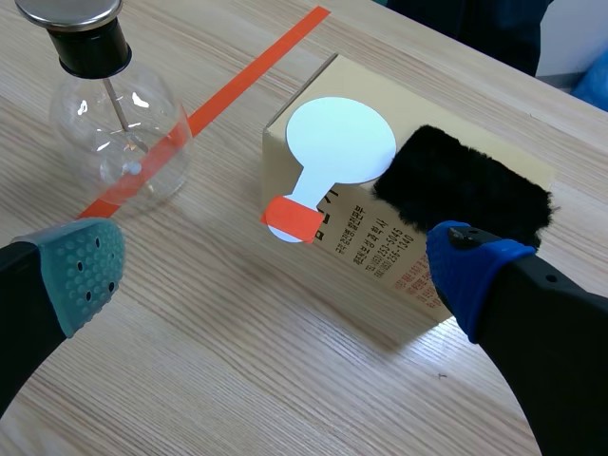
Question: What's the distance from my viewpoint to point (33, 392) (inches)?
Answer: approx. 9.6in

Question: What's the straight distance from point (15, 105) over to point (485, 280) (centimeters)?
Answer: approx. 44.9cm

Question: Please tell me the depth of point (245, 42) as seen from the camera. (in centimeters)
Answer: approx. 44.1cm

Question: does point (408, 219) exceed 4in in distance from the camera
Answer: yes

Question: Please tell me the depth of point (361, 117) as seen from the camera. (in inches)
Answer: approx. 10.0in

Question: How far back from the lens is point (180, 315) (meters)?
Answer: approx. 0.280m

